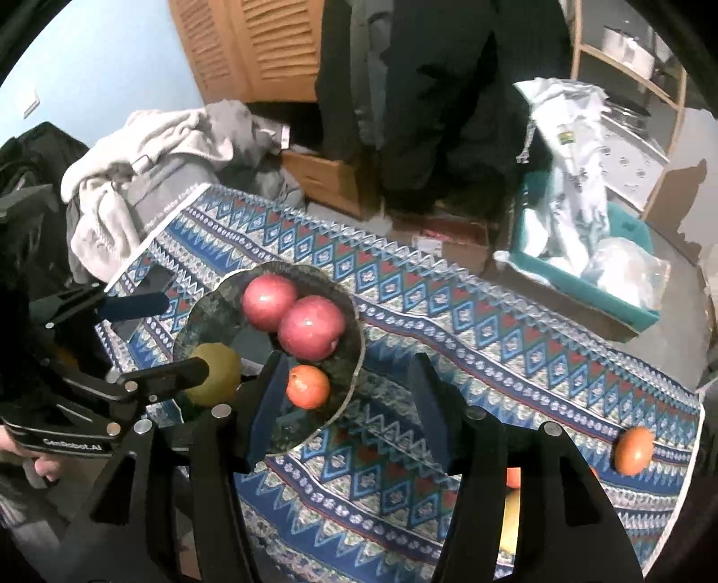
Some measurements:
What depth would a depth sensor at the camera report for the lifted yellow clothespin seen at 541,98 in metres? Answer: I can't tell, because I don't see any lifted yellow clothespin.
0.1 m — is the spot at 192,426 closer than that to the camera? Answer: Yes
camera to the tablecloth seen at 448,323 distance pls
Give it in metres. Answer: 0.296 m
